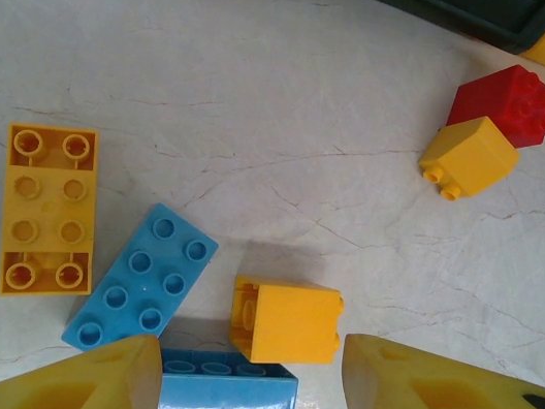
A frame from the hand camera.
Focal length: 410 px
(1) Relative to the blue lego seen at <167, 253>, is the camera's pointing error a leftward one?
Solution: No.
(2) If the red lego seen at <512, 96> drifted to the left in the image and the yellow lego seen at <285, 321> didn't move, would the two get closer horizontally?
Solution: Yes.
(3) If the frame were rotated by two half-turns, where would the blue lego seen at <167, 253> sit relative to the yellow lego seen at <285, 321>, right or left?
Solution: Left.
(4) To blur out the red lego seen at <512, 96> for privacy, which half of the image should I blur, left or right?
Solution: Right.
